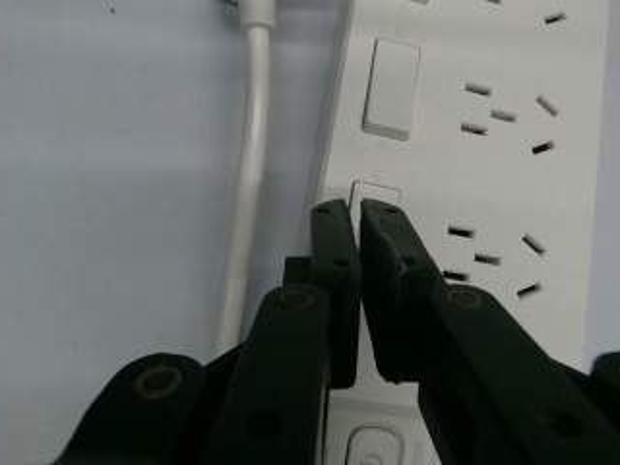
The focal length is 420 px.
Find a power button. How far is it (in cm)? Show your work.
Pixel: (374, 442)
Endpoints: (349, 445), (402, 445)
Apparent size = 402 - 349 = 53 px
Physical size ≈ 1.4 cm
Distance from the camera = focal length * physical size / apparent size = 420 * 1.4 / 53 = 11.1 cm
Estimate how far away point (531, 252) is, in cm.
12.3
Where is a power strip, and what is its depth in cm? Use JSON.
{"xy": [460, 130], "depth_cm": 12.3}
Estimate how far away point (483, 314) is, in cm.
6.9
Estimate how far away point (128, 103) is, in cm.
13.2
